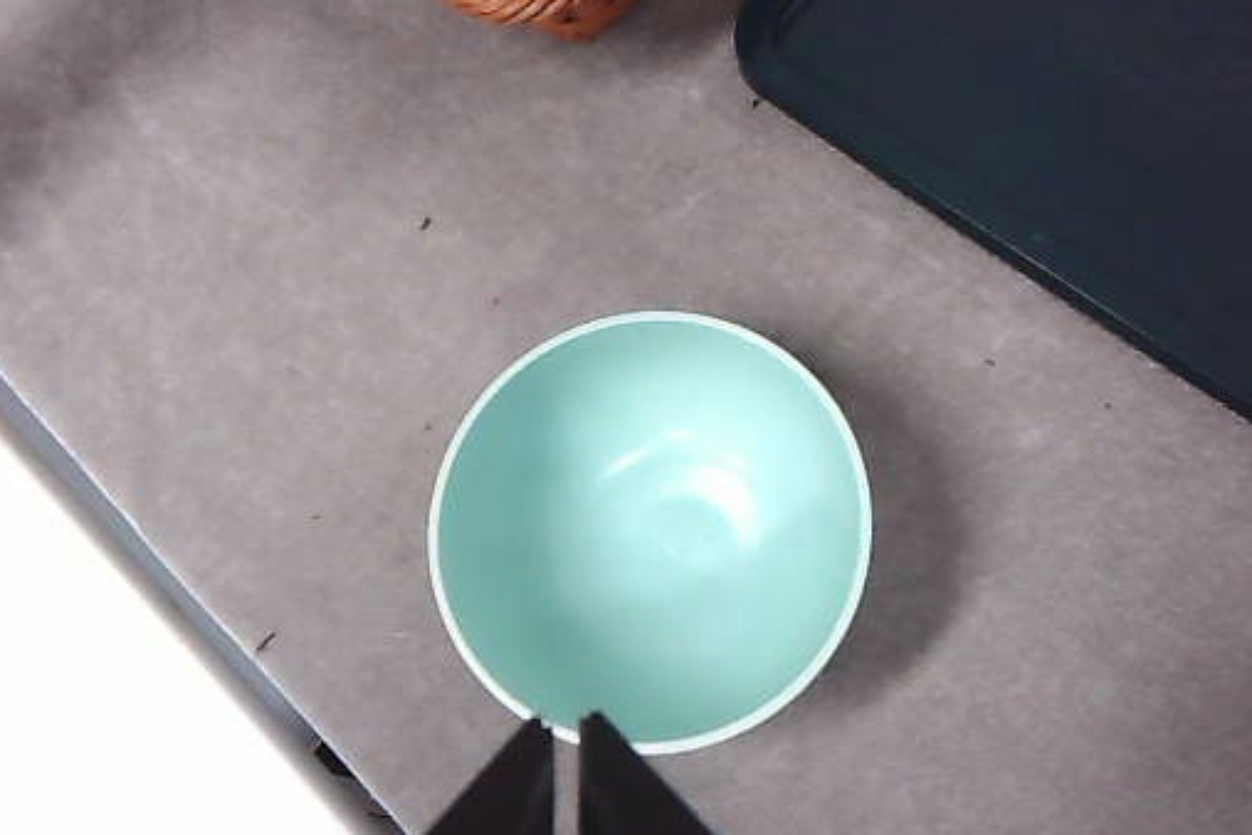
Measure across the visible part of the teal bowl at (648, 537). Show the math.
Physical size ≈ 11.6 cm
Opposite edges: (436, 491), (866, 569)
Size in pixels = √((866 − 436)² + (569 − 491)²) = 437 px
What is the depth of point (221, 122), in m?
0.439
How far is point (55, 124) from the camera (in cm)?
46.2
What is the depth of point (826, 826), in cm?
31.7
